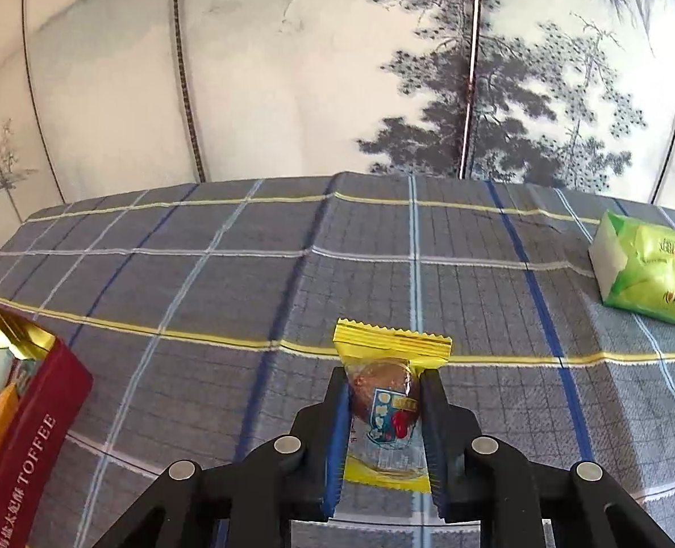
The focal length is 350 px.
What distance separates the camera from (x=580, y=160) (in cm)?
51.9

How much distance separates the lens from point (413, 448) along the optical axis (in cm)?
10.2

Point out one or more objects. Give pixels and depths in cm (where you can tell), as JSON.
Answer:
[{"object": "red tin", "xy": [29, 464]}, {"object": "yellow candy packet", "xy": [388, 409], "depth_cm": 10.7}]

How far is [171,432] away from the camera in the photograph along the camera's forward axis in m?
0.194

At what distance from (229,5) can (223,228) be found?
0.399 m

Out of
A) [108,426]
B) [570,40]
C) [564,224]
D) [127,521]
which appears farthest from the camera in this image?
[570,40]

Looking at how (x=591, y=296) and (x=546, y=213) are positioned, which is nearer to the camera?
(x=591, y=296)

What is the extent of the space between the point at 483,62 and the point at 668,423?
0.528 metres

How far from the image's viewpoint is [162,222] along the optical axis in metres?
0.410

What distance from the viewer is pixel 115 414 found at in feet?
0.668

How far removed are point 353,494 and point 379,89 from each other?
53.9 centimetres

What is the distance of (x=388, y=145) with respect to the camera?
561 mm

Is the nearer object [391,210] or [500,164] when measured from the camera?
[391,210]

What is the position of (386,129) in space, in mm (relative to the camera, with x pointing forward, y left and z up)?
(544, -75, 242)

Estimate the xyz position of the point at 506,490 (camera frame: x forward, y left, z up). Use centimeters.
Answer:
(5.5, -3.3, -4.5)

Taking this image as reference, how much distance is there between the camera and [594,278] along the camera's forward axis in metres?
0.268

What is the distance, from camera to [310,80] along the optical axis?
510mm

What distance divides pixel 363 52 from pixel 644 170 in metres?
0.620
